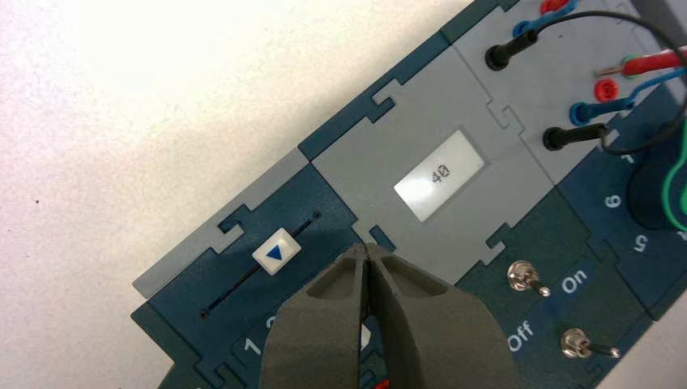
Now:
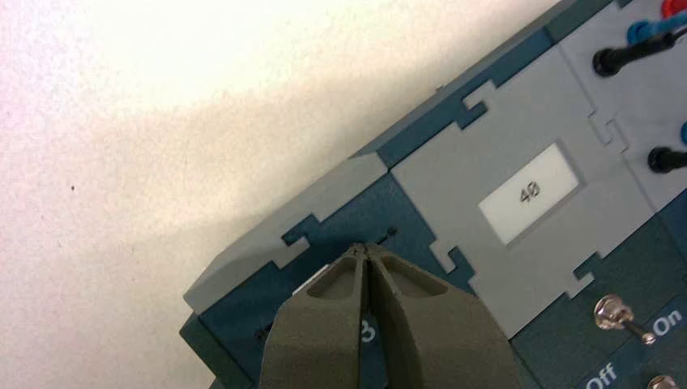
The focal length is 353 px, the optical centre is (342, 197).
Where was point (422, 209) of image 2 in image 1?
[343, 194]
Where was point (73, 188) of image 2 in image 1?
[37, 202]
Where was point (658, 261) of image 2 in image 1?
[561, 227]
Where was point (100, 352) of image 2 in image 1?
[70, 355]
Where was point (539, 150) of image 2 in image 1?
[445, 136]
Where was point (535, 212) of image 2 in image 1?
[447, 191]
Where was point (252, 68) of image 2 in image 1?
[200, 83]
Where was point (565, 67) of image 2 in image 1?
[461, 64]
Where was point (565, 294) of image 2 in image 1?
[480, 262]
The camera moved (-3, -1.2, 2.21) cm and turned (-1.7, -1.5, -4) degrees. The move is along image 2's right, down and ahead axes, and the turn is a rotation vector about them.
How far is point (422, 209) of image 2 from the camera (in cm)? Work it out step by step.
Same point in image 1: (343, 194)
Lens distortion: small
With the camera's turn undone = (343, 194) rotated by (1.7, 1.5, 4) degrees = (353, 184)
Shift in x = 353 - 422 = -69 px
Pixels from centre = 353 - 342 = 11 px
Depth = (focal length * move right - pixels from centre * move ahead) / shift = (353 * (-3) - 11 * 2.21) / (-69) = (-1059 - 24.31) / (-69) = -1083.31 / (-69) = 15.7 cm
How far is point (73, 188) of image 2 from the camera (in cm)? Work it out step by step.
Same point in image 1: (37, 202)
Lens distortion: small
With the camera's turn undone = (37, 202) rotated by (1.7, 1.5, 4) degrees = (53, 171)
Shift in x = 53 - 73 = -20 px
Pixels from centre = 53 - 342 = -289 px
Depth = (focal length * move right - pixels from centre * move ahead) / shift = (353 * (-3) - (-289) * 2.21) / (-20) = (-1059 - (-638.69)) / (-20) = -420.31 / (-20) = 21.0 cm
